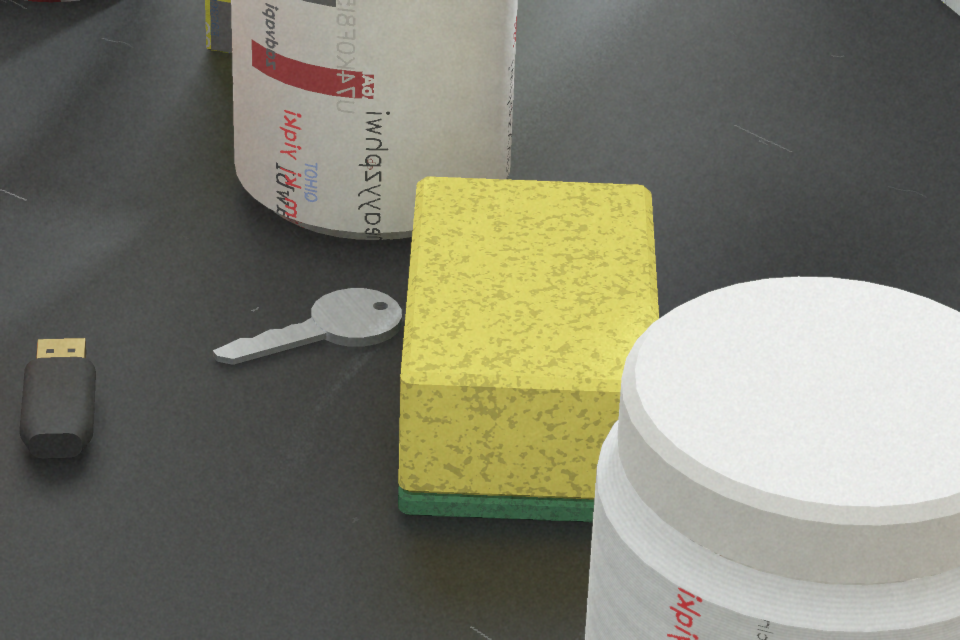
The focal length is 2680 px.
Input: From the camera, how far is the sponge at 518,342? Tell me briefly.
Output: 24.5 in from the camera.
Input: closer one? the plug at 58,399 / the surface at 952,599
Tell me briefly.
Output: The surface at 952,599 is closer.
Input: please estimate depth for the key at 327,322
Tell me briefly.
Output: It's roughly 27.3 in from the lens.
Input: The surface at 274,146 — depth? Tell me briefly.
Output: Roughly 28.4 in from the viewpoint.
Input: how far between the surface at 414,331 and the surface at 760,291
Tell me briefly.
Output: Looks like 7.4 in.
